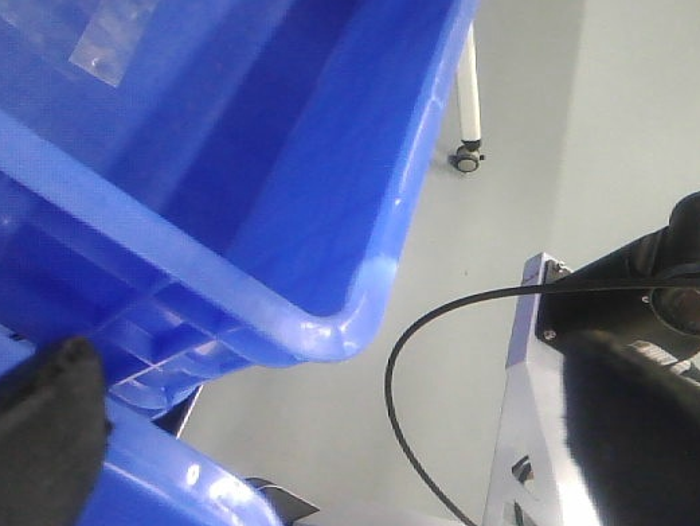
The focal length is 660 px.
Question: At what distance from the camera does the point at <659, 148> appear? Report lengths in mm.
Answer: I'd estimate 1936 mm.

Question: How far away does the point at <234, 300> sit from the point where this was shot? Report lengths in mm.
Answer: Estimated at 199 mm.

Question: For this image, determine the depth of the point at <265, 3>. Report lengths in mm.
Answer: 484 mm from the camera.

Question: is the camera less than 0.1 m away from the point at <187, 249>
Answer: Nope

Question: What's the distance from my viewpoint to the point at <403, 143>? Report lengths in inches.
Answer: It's roughly 10.7 in from the lens.

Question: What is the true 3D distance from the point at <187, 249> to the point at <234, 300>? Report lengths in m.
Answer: About 0.021 m.

